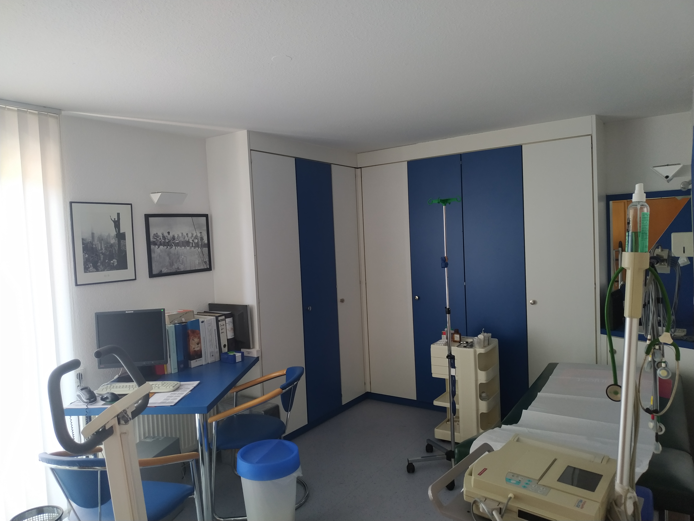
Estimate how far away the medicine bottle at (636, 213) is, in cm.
125.5
